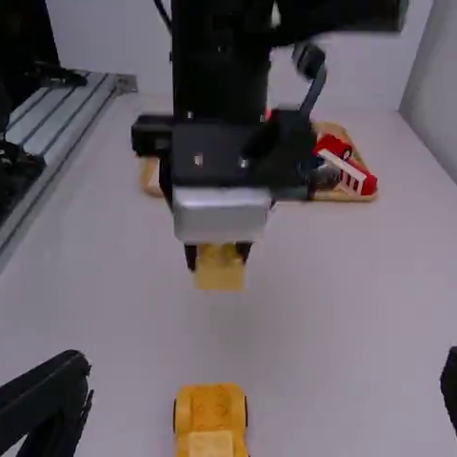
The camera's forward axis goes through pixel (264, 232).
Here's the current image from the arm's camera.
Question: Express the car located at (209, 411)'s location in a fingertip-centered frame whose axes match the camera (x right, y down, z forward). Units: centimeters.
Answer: (-4.6, 11.1, 20.8)

